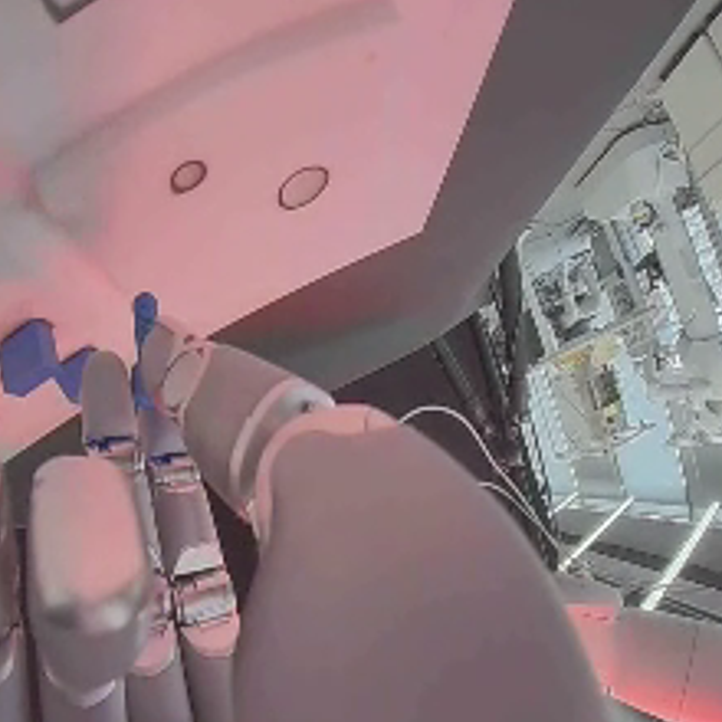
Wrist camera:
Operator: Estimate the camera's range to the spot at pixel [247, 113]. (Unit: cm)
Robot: 13.1 cm
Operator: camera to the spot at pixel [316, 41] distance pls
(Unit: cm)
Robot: 12.1 cm
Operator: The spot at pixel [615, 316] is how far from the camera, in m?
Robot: 3.201 m
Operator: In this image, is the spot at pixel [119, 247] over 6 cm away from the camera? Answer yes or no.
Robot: yes
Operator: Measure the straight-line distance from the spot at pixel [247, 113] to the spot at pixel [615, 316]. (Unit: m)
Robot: 3.661 m
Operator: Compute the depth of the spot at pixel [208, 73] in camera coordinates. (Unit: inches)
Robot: 4.3 in
